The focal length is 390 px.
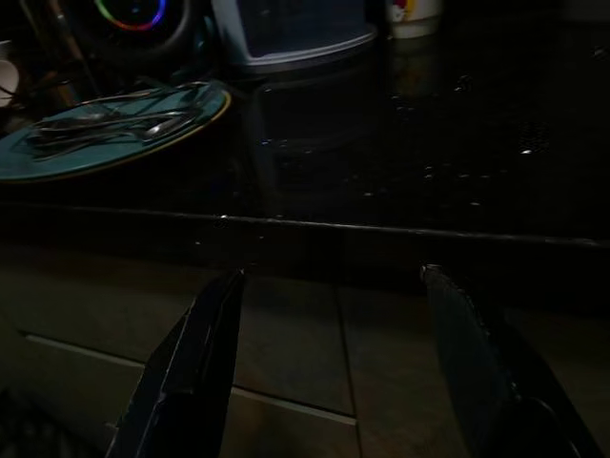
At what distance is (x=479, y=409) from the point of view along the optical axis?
0.246ft

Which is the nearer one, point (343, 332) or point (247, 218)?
point (247, 218)

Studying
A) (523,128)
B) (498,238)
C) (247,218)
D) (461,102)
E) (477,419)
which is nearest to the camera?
(477,419)

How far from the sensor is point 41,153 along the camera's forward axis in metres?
0.35

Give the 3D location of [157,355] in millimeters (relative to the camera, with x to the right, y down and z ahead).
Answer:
(-28, 26, 74)

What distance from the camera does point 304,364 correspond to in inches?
13.13

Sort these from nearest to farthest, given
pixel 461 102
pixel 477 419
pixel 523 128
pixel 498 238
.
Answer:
1. pixel 477 419
2. pixel 498 238
3. pixel 523 128
4. pixel 461 102

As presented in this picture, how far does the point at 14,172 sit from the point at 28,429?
0.74 metres

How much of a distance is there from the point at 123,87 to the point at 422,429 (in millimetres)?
509

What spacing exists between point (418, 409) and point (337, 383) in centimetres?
7.0

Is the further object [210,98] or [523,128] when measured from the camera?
[210,98]

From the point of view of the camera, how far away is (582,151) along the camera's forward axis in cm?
21.4

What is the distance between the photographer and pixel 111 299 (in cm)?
38.2

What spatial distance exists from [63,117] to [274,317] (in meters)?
0.32

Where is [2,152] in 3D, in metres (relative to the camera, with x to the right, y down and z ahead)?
(-0.273, -0.063, 0.346)

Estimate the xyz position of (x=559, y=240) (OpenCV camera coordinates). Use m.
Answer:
(0.106, 0.008, 0.158)

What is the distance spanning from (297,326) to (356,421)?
0.457ft

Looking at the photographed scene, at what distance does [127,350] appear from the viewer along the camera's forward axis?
449mm

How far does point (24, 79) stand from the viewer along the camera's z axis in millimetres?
648

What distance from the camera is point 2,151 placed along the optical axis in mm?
347

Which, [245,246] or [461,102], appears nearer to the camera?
[245,246]

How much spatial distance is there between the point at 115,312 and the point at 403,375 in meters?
0.29

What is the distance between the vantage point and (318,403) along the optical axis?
36.8cm
